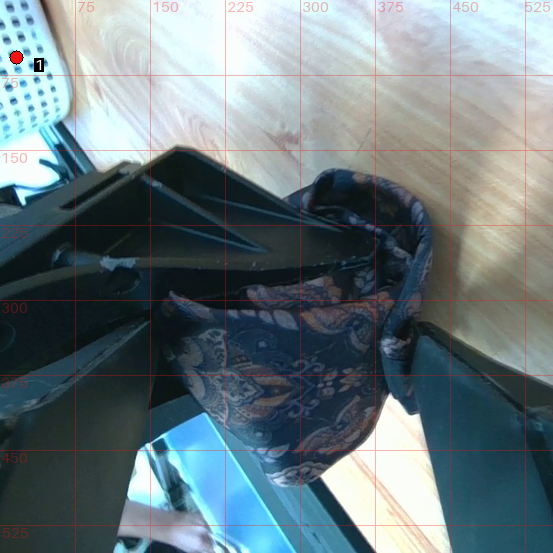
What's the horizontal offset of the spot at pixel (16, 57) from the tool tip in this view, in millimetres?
223 mm to the left
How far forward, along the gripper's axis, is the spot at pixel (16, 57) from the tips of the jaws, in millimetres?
around 322 mm
